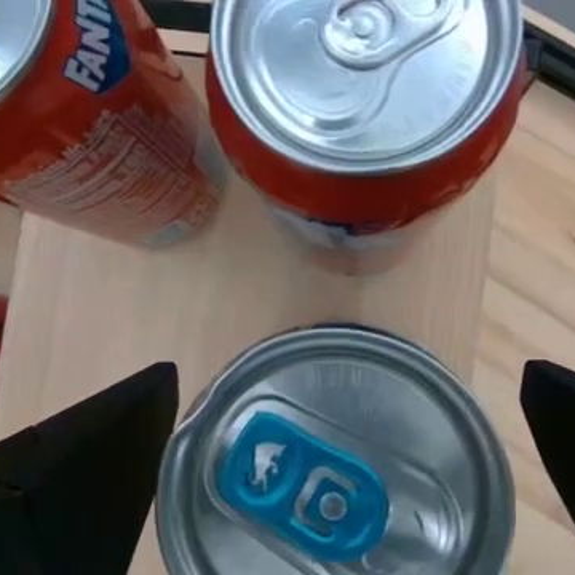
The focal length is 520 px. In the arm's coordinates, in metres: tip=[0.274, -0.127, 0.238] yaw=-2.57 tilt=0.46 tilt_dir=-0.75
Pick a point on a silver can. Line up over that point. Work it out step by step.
Silver can: at (334, 476)
Spot straight below the gripper: (356, 378)
Offset right in the image ≈ -0.003 m
Offset up in the image ≈ -0.016 m
Image right, in the arm's axes = (cos(yaw), sin(yaw)) = (cos(-2.57), sin(-2.57)) = (-0.841, -0.541)
Image up, in the arm's axes = (-sin(yaw), cos(yaw)) = (0.541, -0.841)
Move = offset right · image right + offset up · image up = -0.003 · (-0.841, -0.541) + (-0.016) · (0.541, -0.841) = (-0.006, 0.015) m
Goal = tip + move = (0.274, -0.127) + (-0.006, 0.015) = (0.268, -0.112) m
Distance to move = √((-0.006)² + 0.015²) = 0.016 m
Lined up before moving (within 0.02 m)? 0.016 < 0.02, so yes
